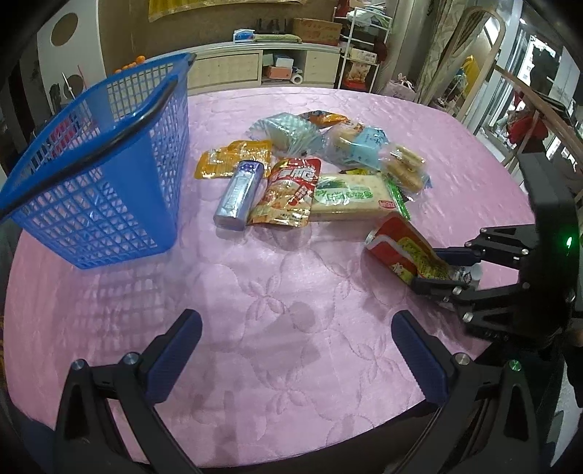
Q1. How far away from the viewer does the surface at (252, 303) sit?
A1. 157 mm, roughly.

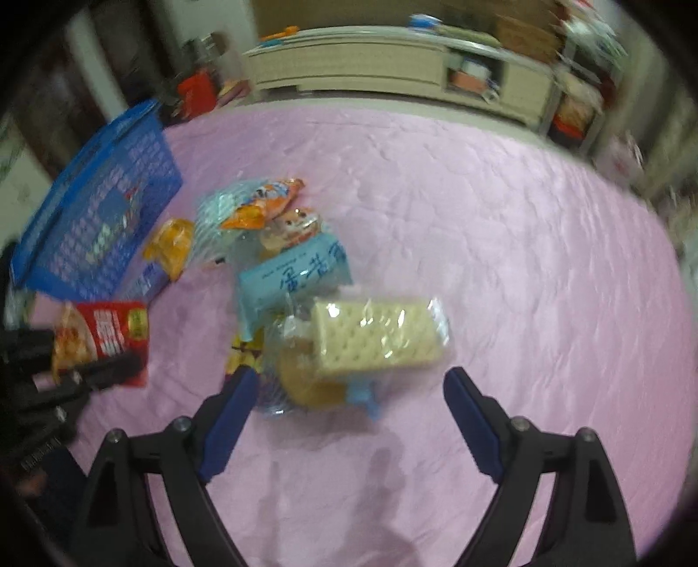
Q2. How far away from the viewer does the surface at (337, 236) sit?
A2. 222 mm, roughly.

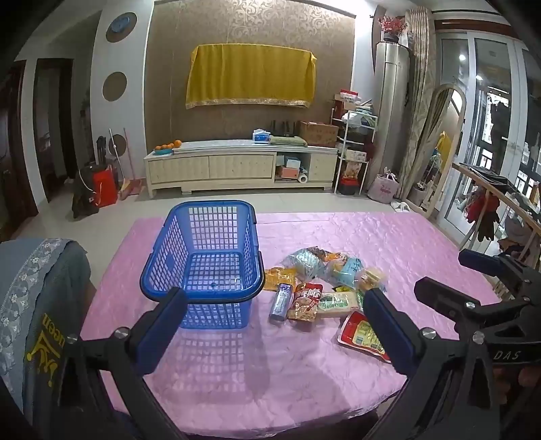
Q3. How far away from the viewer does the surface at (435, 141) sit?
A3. 1611 mm, roughly.

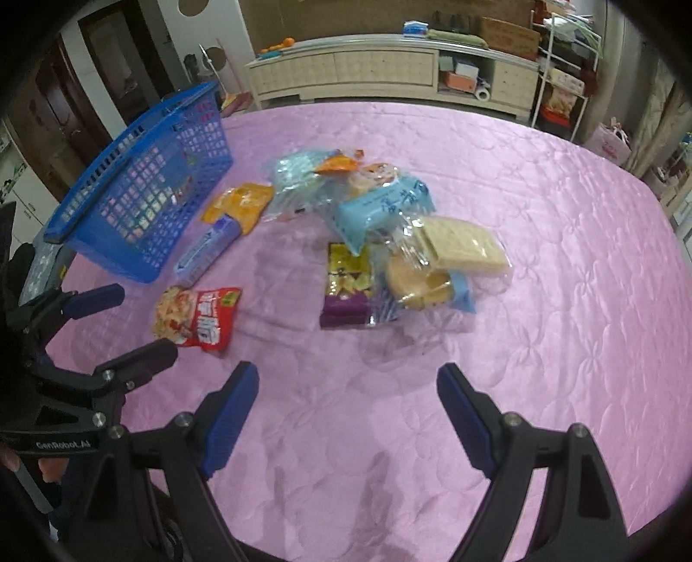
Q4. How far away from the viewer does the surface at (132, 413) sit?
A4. 170 mm, roughly.

